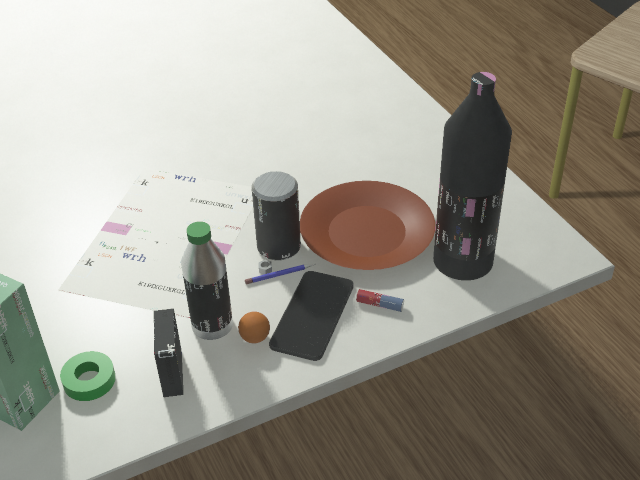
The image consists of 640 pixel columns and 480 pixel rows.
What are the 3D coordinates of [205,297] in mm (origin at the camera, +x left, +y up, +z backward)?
(149, -75, -1196)

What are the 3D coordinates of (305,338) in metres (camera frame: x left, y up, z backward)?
(0.019, -0.132, -1.238)

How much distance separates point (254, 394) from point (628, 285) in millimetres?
1503

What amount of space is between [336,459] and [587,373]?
0.640m

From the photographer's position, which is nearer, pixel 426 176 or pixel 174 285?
pixel 174 285

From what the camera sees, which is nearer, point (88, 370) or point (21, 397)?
point (21, 397)

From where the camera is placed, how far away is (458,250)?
128.9cm

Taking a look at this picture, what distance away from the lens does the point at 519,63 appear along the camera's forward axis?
10.519 feet

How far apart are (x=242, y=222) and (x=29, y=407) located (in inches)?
17.39

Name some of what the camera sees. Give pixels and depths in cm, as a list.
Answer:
- ball (254, 327): 121.6 cm
- plate (367, 225): 141.2 cm

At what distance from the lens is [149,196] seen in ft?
4.864

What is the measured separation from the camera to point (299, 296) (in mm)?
1297

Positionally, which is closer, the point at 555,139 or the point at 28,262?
the point at 28,262

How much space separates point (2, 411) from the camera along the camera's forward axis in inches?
44.76

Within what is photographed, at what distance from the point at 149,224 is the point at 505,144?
0.571 m

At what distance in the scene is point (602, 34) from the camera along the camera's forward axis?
96.10 inches

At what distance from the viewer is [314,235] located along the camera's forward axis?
138.4 centimetres

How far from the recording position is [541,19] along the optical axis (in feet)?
11.257
